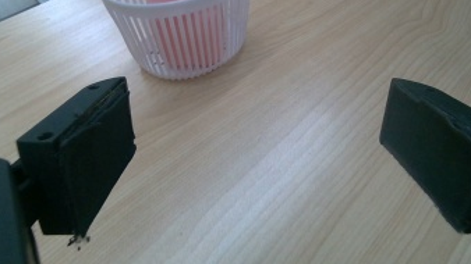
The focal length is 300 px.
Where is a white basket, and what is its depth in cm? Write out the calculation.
Location: (183, 35)
Opposite edges: (104, 3), (248, 10)
Span in pixels = sqrt((248 - 104)^2 + (10 - 3)^2) = 144 px
Actual span ≈ 12.8 cm
Distance from the camera = focal length * actual span / span in pixels = 300 * 12.8 / 144 = 26.7 cm
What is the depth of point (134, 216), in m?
0.228
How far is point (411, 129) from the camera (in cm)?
8.6
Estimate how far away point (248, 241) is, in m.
0.215
